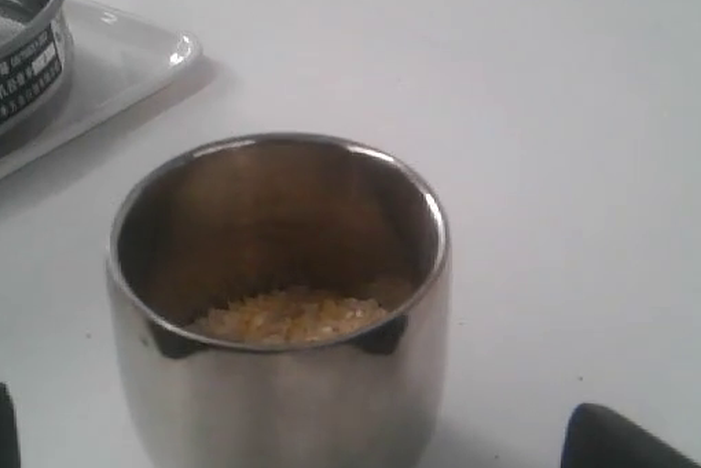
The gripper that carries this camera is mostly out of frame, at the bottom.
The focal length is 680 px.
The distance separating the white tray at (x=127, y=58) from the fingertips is 12.0 inches.
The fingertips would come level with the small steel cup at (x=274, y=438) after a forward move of 0.2 inches.
